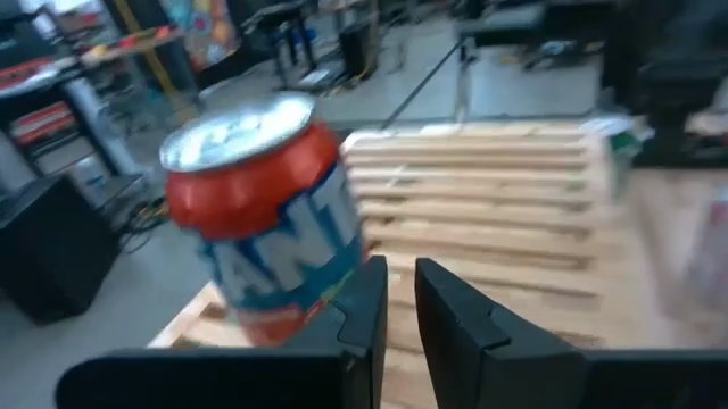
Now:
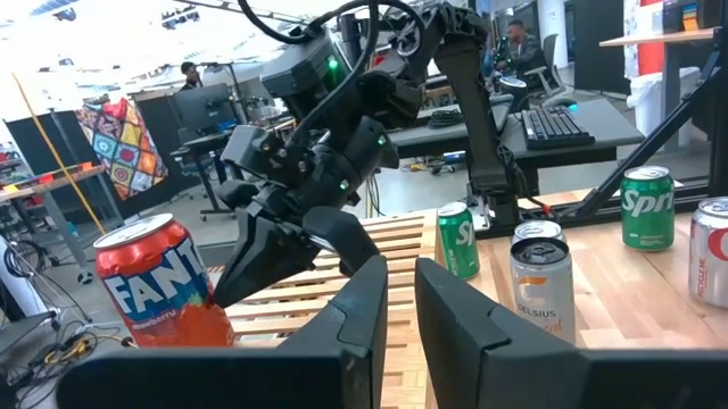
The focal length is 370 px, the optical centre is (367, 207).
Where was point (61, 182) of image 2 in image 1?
[142, 47]
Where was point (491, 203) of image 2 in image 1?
[647, 120]
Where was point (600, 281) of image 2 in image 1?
out of view
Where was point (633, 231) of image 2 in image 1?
out of view
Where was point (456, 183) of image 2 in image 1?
[557, 84]
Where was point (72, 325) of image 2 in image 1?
[158, 187]
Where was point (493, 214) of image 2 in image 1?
[648, 135]
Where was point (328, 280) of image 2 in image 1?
[437, 220]
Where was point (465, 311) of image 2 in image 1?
on the gripper
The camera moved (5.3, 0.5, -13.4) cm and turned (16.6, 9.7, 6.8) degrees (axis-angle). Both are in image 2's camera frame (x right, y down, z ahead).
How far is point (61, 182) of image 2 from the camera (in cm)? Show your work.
Match in image 1: (142, 47)
Lens distortion: small
Corrected for the turn = (142, 47) rotated by (-16.6, -9.7, -6.8) degrees = (54, 183)
Parallax in x = 54 - 61 = -7 px, too small to triangulate
Estimated depth ≈ 337.0 cm
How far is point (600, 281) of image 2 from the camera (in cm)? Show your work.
Match in image 1: out of view, so can't triangulate
Estimated depth ≈ 53.6 cm
